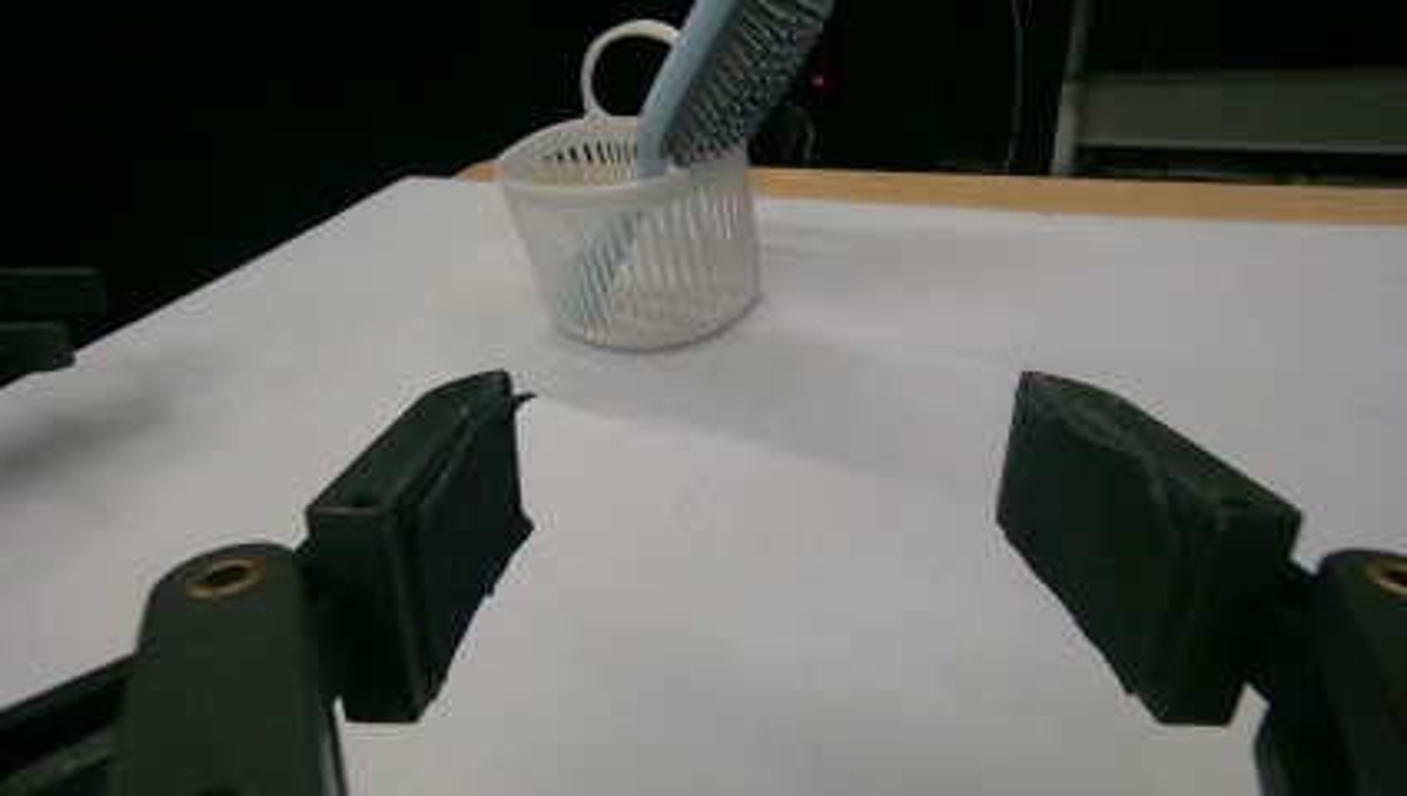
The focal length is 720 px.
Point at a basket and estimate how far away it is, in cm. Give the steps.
Pixel: (642, 247)
Edges: (522, 235), (745, 149)
Apparent size = √((745 - 522)² + (235 - 149)²) = 239 px
True size ≈ 11.8 cm
Depth = focal length × true size / apparent size = 720 × 11.8 / 239 = 35.5 cm
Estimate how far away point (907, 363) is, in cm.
33.2
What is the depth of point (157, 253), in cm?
108.9
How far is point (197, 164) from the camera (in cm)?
112.6
